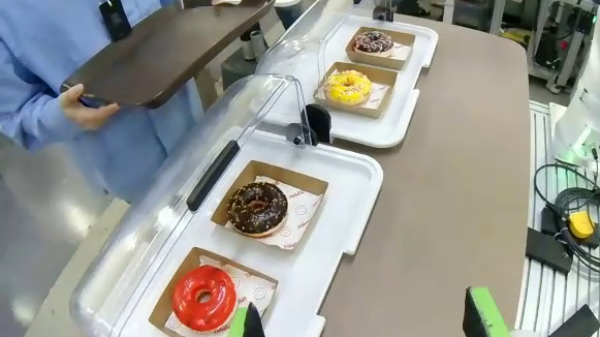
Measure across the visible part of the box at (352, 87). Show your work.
Physical size ≈ 14.1 cm
Opposite edges: (322, 80), (390, 96)
Size in pixels = sqrt((390 - 322)^2 + (96 - 80)^2) = 70 px
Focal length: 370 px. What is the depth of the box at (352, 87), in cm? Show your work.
Distance from the camera = focal length * physical size / size in pixels = 370 * 14.1 / 70 = 74.5 cm
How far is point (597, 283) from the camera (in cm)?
61.9
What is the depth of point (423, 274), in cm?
51.4
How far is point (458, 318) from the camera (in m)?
0.471
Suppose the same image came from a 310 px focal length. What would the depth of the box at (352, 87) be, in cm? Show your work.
Distance from the camera = focal length * physical size / size in pixels = 310 * 14.1 / 70 = 62.4 cm
